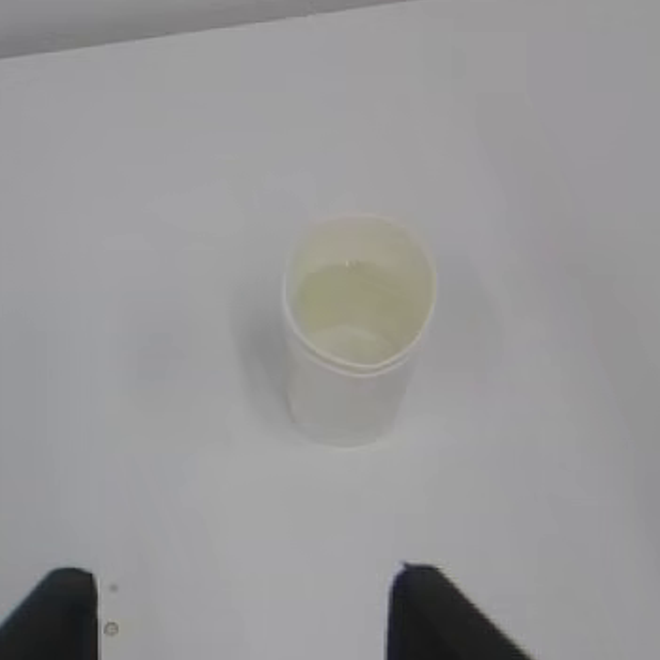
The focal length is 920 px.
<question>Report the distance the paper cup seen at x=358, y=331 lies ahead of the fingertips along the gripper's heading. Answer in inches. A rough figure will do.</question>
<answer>12 inches</answer>
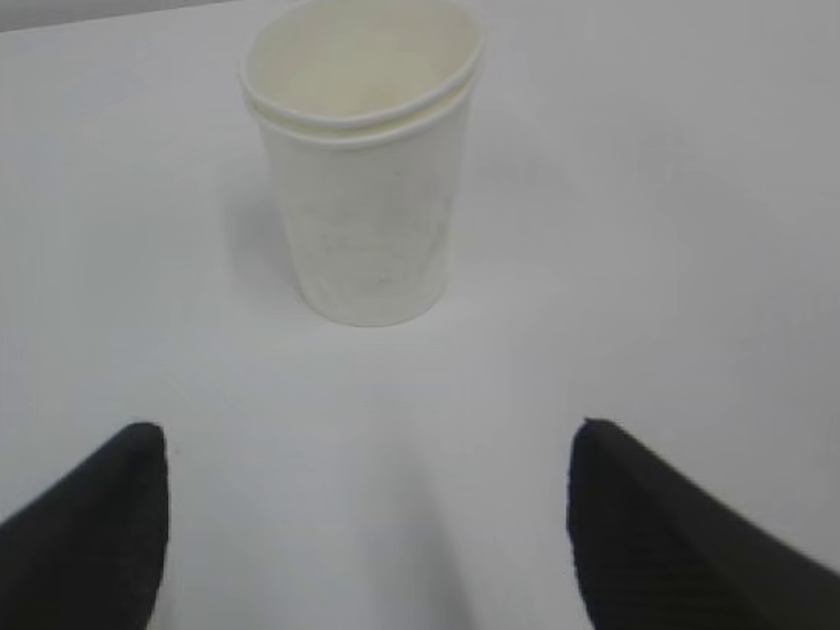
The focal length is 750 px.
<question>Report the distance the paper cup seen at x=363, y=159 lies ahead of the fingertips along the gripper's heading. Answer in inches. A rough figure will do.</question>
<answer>4 inches</answer>
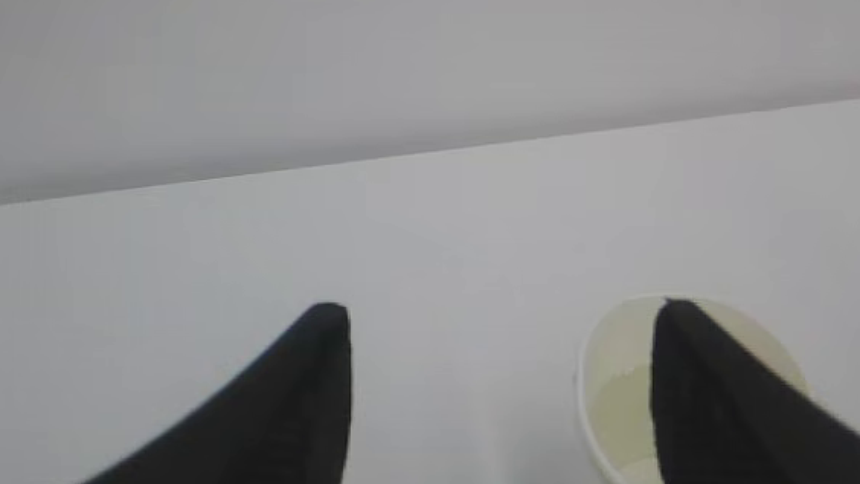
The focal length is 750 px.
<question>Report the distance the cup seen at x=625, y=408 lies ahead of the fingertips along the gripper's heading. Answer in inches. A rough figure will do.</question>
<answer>4 inches</answer>
